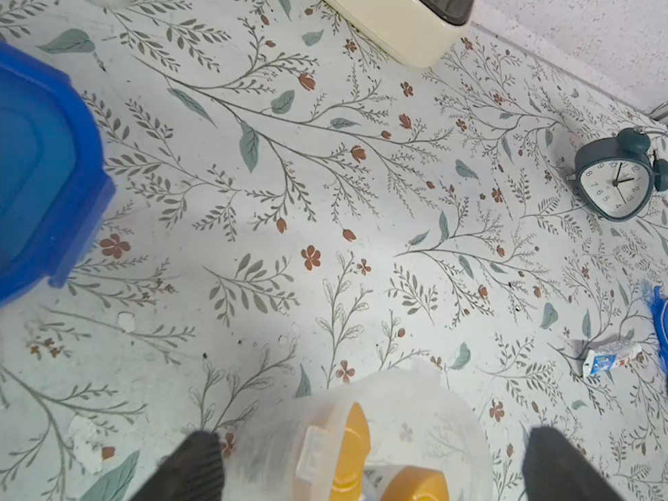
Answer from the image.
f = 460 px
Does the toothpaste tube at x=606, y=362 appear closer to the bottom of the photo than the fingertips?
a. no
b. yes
a
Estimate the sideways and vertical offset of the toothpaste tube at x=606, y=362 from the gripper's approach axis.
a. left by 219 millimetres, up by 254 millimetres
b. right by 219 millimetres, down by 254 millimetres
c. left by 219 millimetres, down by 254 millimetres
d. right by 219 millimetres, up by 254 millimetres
b
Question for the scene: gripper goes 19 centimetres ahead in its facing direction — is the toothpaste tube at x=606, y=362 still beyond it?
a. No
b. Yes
b
